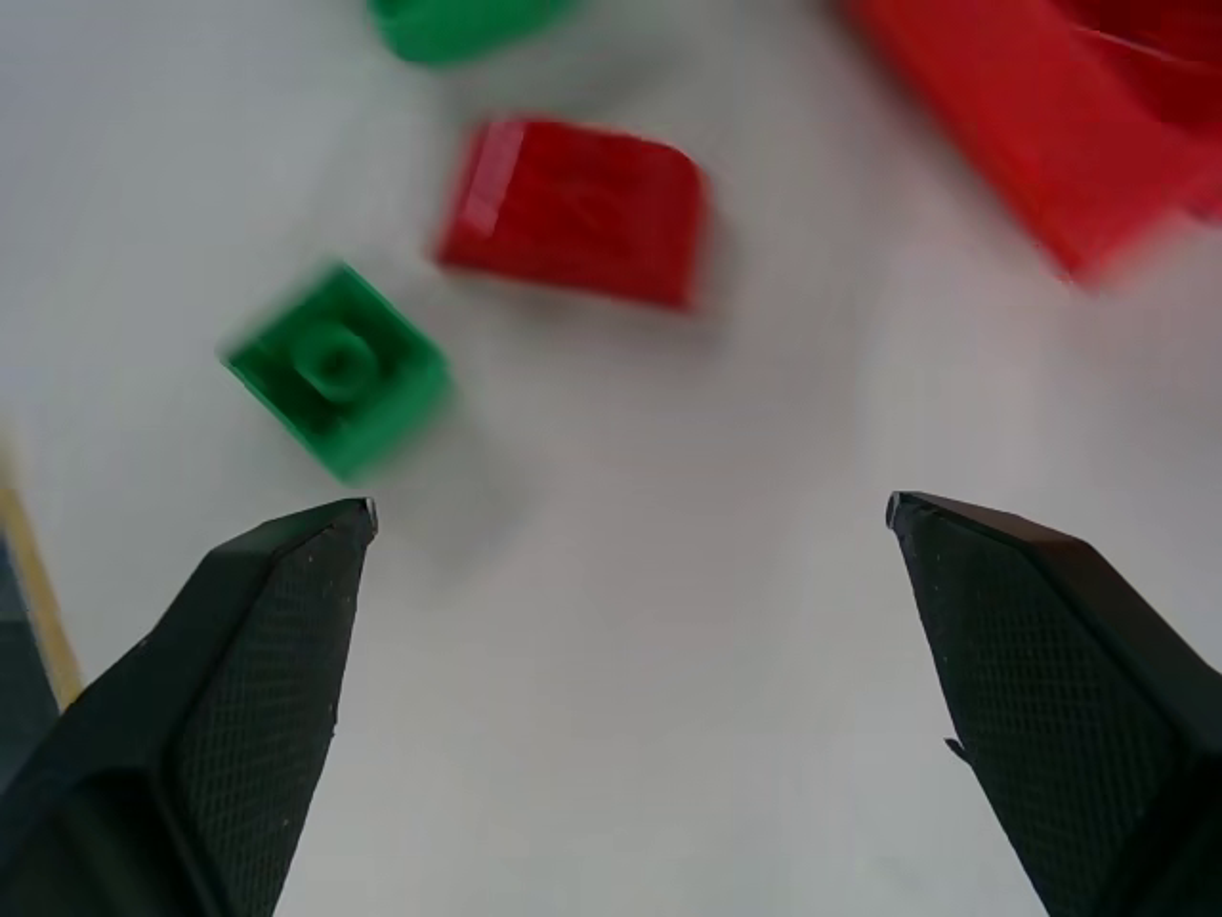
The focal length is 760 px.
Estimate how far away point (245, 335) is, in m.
0.19
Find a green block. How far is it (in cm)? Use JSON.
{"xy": [350, 377], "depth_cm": 16.3}
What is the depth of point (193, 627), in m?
0.07
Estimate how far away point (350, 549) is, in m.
0.10
